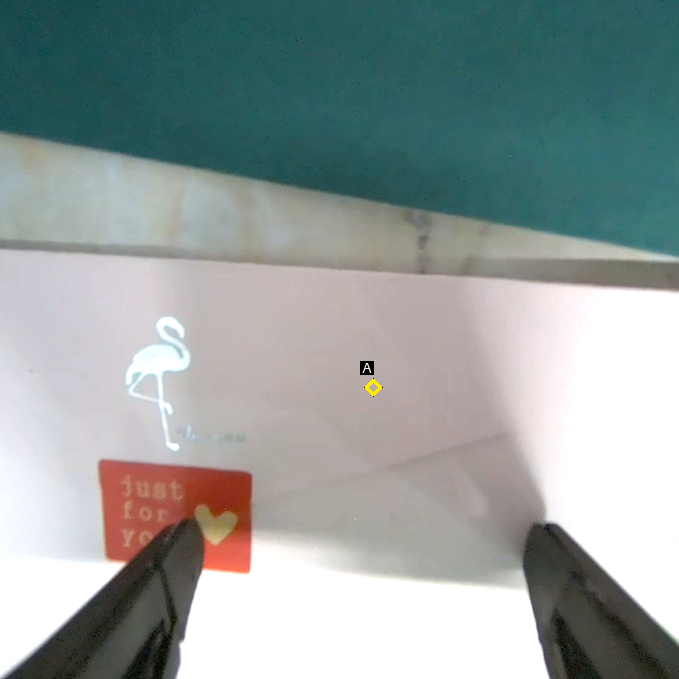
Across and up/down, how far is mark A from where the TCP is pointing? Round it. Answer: 0.00 m right and 0.04 m up in the end effector's frame.
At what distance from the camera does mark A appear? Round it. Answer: I'd estimate 0.09 m.
